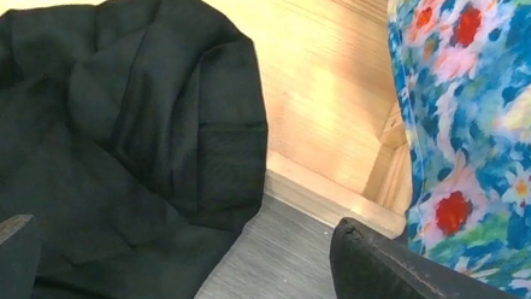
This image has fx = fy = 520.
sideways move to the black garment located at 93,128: left 7 centimetres
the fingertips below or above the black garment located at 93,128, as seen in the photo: below
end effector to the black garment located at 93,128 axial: 21 centimetres
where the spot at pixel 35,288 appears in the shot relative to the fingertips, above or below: below
